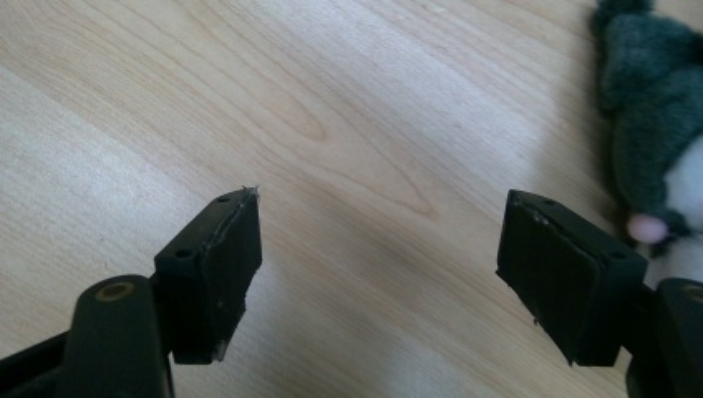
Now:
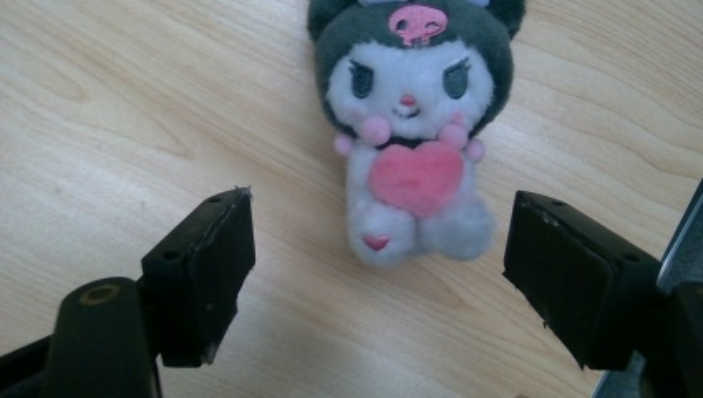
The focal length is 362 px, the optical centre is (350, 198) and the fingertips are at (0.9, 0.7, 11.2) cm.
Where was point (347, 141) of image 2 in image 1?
[662, 229]
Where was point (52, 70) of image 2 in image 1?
[294, 103]
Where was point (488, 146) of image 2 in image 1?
out of view
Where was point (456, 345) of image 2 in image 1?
out of view
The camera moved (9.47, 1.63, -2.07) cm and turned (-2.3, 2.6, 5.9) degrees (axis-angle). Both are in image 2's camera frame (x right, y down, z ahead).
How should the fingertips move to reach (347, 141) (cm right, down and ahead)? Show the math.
In image 1: (662, 229)
Lens distortion: small
With the camera's turn undone = (662, 229) rotated by (2.3, -2.6, -5.9) degrees = (635, 183)
Disparity in x = 635 - 347 = 288 px
Pixels from centre = 635 - 350 = 285 px
Depth = (focal length × move right - pixels from centre × move ahead) / disparity = (362 × 9.47 - 285 × (-2.07)) / 288 = (3428.14 - (-589.95)) / 288 = 4018.09 / 288 = 14.0 cm
Right of the camera = (x - centre x) × depth / focal length = (347 - 350) × 14.0 / 362 = -0.1 cm
Down from the camera = (y - centre y) × depth / focal length = (141 - 198) × 14.0 / 362 = -2.2 cm
Offset = (right, down, depth) - fingertips = (-0.1, -2.2, 14.0) - (0.9, 0.7, 11.2) = (-1.0, -2.9, 2.8) cm
If I closed now, would that point be between the fingertips? no
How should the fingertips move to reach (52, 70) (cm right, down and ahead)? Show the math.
In image 1: (294, 103)
Lens distortion: small
With the camera's turn undone = (294, 103) rotated by (2.3, -2.6, -5.9) degrees = (266, 94)
Disparity in x = 266 - 52 = 214 px
Pixels from centre = 266 - 350 = -84 px
Depth = (focal length × move right - pixels from centre × move ahead) / disparity = (362 × 9.47 - (-84) × (-2.07)) / 214 = (3428.14 - 173.88) / 214 = 3254.26 / 214 = 15.2 cm
Right of the camera ≈ -12.7 cm
Down from the camera ≈ -5.4 cm
Offset = (right, down, depth) - fingertips = (-12.7, -5.4, 15.2) - (0.9, 0.7, 11.2) = (-13.6, -6.1, 4.0) cm
If I closed now, would that point be between the fingertips? no
